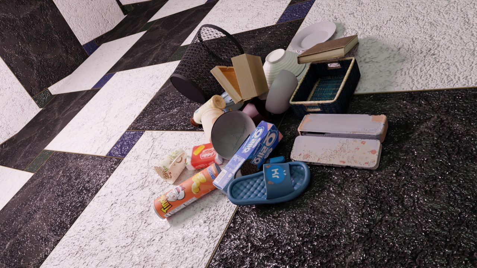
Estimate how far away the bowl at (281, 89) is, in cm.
102.9
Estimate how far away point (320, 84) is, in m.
0.946
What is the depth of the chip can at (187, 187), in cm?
97.2
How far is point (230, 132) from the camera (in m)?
0.996
